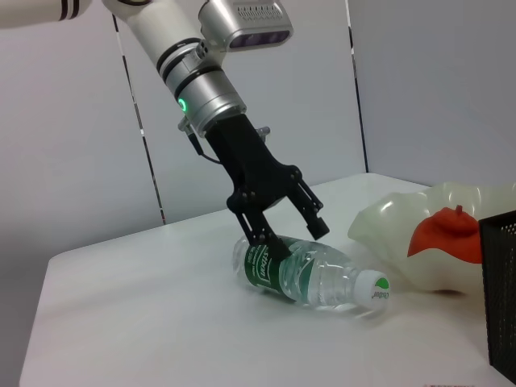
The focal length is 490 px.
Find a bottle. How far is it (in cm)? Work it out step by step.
Position in the image: (318, 276)
Opposite edges: (302, 302), (320, 244)
Size in the image = sqrt((320 - 302)^2 + (302 - 244)^2) = 61 px
True size ≈ 5.9 cm
Distance = focal length * true size / size in the image = 490 * 5.9 / 61 = 47.4 cm
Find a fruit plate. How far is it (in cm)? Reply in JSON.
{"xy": [384, 227], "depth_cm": 56.2}
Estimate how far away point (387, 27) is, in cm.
79.4
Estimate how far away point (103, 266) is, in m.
0.703
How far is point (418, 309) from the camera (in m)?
0.440
